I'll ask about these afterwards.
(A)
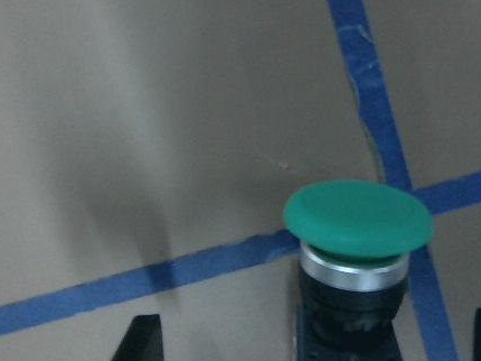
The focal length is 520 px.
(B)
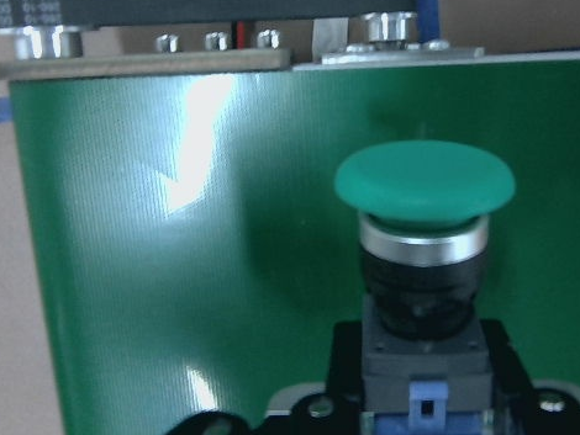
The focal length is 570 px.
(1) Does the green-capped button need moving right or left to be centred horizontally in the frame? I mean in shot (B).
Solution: Left.
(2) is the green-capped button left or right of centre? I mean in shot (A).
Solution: Right.
